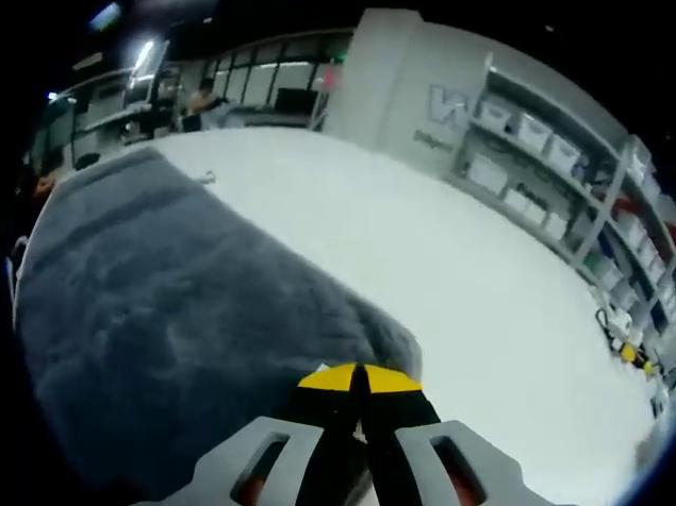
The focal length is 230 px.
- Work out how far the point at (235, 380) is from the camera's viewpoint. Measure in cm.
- 9.5 centimeters.
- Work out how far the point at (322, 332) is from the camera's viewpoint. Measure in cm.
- 13.0 centimeters.
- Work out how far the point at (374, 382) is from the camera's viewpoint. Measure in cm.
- 8.4 centimeters.
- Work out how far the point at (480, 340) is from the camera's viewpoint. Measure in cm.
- 15.2 centimeters.
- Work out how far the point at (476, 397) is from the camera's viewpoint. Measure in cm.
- 10.6 centimeters.
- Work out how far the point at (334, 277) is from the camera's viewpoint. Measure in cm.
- 17.0 centimeters.
